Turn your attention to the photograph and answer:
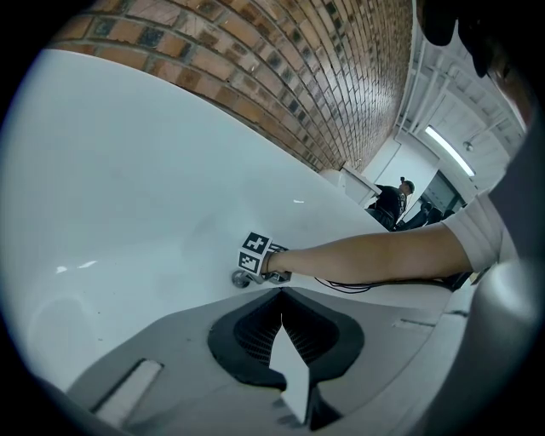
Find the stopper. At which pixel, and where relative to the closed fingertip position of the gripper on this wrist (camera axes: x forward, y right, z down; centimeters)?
(240, 278), offset (28.4, -12.0, 14.4)

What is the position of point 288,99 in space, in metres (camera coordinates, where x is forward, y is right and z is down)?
(0.365, 0.049, -0.431)

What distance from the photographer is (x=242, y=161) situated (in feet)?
1.22

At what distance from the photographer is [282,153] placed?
1.426ft

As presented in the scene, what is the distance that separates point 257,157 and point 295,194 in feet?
0.62

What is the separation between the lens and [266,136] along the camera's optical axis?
44.7 cm

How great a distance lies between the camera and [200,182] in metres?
0.32

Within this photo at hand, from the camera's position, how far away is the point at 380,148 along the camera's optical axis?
2255mm

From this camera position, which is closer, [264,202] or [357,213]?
[357,213]

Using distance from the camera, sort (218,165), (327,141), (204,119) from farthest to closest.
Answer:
(327,141) → (218,165) → (204,119)

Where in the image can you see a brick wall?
(256, 69)

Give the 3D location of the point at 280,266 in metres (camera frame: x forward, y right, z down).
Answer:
(0.306, 0.014, 0.119)

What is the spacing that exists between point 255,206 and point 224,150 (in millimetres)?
234

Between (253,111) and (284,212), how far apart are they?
0.37 m

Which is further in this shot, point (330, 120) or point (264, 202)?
point (330, 120)

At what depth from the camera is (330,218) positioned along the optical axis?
0.43 metres

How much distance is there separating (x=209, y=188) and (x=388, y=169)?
11.600ft

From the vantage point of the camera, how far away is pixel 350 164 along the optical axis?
1.45 m

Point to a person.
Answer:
[393, 202]

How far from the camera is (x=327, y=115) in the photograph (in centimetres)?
54.3
